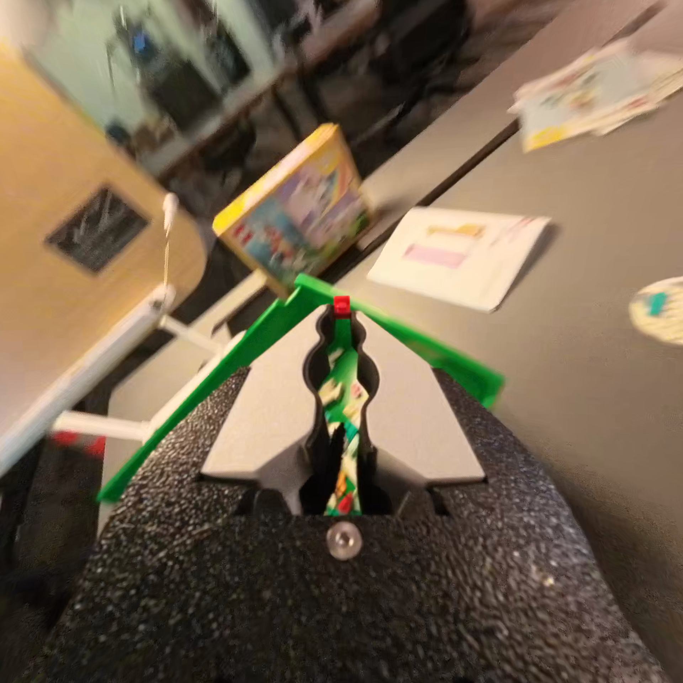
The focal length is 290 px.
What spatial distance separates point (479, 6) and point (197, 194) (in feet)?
11.673

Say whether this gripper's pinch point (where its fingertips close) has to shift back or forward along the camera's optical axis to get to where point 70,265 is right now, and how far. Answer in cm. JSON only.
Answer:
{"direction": "forward", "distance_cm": 8.5}

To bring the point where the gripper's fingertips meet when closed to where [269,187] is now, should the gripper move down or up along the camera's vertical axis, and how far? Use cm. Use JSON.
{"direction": "up", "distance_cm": 17.2}

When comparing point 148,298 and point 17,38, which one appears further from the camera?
point 17,38

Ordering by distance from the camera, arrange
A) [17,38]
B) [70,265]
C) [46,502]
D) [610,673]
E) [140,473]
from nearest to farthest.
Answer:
[610,673]
[140,473]
[70,265]
[17,38]
[46,502]

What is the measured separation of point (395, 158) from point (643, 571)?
0.600m

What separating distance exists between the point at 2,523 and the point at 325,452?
141.0 centimetres

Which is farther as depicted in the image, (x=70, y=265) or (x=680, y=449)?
(x=70, y=265)

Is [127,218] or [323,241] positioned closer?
[127,218]

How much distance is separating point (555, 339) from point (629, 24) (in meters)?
0.557

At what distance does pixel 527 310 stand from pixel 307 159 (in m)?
0.302

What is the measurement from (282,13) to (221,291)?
1.560 meters

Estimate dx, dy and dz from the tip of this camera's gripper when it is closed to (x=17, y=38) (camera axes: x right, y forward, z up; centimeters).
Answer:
(-35.7, 16.4, 31.9)

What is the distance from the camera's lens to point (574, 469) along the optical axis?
0.204 metres

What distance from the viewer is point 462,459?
67 mm

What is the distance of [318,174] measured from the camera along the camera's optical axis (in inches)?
14.37

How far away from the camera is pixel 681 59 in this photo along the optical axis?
0.345 metres

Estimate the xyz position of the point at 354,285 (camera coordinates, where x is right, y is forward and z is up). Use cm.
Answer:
(1.8, 40.3, 7.9)

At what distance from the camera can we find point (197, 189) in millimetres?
3798

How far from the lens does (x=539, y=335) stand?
260 millimetres

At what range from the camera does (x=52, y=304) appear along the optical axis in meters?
0.238

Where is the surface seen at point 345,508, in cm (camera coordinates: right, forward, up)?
(0.4, 24.5, -14.2)

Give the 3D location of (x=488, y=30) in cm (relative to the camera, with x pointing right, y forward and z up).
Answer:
(122.6, 239.4, 260.2)

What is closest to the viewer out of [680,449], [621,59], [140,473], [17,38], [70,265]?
[140,473]

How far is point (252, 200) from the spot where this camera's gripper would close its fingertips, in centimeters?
27.6

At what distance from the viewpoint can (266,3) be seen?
4.612ft

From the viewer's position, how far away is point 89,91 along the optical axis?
4225 mm
